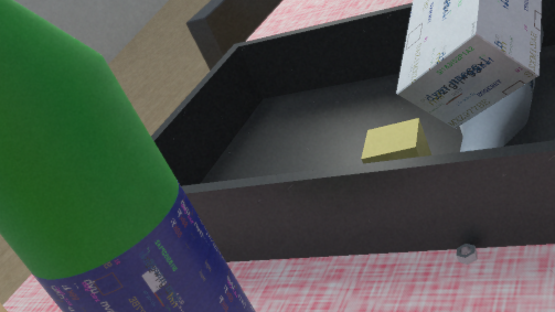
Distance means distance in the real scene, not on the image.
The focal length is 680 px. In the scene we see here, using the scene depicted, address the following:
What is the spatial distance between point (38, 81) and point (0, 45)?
0.069 feet

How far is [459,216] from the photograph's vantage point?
0.452m

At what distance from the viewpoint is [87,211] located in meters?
0.323

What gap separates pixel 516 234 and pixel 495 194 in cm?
3.6

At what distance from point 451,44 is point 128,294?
0.269m

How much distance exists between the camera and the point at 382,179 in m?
0.458

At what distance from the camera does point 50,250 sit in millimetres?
330

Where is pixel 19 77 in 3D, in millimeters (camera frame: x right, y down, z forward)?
(-110, -33, 303)

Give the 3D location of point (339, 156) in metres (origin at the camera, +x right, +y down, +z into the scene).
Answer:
(0.059, 0.000, 0.643)

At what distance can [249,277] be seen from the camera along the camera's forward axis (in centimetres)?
54.6

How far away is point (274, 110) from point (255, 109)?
3.3cm

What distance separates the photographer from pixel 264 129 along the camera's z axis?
2.492 ft

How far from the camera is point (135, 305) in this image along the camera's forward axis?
0.348 meters

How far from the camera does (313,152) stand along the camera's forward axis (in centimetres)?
66.9

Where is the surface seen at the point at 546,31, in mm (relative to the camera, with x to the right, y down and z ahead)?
(264, -123, 647)

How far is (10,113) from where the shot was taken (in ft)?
0.985
